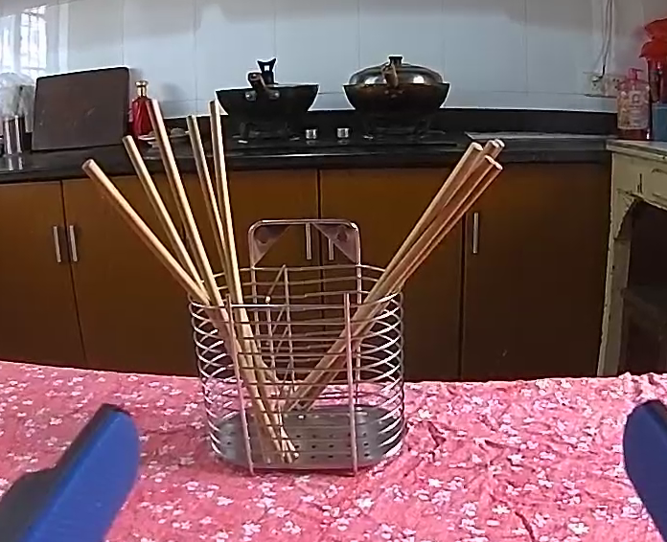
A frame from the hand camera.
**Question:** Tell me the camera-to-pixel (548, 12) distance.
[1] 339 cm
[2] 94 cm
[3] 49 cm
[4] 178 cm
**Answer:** 4

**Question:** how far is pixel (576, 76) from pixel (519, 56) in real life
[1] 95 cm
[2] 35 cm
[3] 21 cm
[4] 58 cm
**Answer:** 3

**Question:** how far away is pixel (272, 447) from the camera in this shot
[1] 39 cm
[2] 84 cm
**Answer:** 1

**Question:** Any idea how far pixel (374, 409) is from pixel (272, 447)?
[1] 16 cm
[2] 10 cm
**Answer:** 2

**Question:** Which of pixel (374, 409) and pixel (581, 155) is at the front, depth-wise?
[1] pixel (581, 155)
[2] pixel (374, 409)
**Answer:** 2

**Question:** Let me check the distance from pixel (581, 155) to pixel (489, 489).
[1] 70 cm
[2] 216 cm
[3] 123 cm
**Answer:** 3

